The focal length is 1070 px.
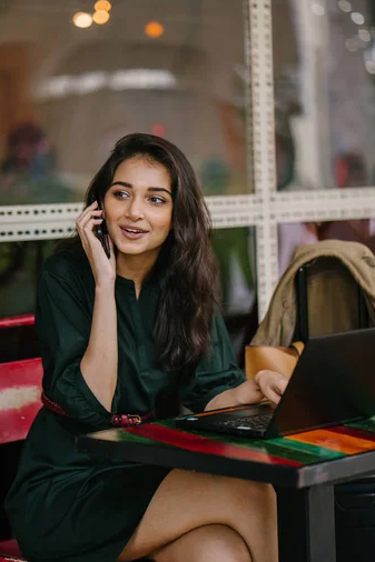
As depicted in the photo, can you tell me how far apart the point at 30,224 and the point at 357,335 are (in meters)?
1.70

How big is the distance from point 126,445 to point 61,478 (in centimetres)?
56

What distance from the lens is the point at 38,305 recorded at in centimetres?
269

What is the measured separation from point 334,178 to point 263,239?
0.45 m

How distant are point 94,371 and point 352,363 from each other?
2.18 ft

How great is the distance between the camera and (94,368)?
8.29 ft

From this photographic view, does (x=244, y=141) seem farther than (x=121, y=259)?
Yes

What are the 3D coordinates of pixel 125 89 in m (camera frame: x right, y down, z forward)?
(-0.22, -0.68, 3.79)

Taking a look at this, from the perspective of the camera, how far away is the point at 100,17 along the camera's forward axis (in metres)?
3.72

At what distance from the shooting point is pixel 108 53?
3.74m

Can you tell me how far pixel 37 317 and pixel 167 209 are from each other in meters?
0.44

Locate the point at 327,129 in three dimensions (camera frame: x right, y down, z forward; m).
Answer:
(0.57, -0.62, 4.37)

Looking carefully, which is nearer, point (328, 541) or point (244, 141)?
point (328, 541)

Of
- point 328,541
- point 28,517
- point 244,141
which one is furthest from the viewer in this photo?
point 244,141

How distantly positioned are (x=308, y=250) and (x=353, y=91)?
1.09m

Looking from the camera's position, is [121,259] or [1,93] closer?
[121,259]

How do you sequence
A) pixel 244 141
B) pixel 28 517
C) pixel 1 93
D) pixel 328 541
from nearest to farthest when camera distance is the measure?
pixel 328 541, pixel 28 517, pixel 1 93, pixel 244 141

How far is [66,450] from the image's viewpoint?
8.58 ft

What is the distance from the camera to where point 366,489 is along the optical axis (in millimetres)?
2746

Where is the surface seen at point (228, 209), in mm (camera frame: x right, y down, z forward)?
(158, -275, 4084)

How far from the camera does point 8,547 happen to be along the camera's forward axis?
9.03ft

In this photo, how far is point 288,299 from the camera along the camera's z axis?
3605 millimetres

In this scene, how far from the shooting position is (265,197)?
419 centimetres
